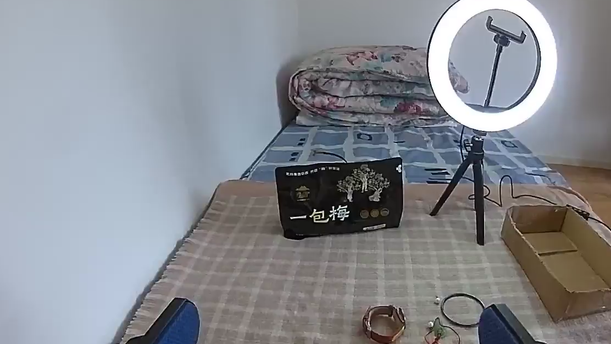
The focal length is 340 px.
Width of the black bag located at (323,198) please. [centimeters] 13.8 cm
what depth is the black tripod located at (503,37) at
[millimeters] 466 mm
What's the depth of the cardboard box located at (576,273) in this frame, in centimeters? 50.1 cm
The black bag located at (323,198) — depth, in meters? 0.631 m
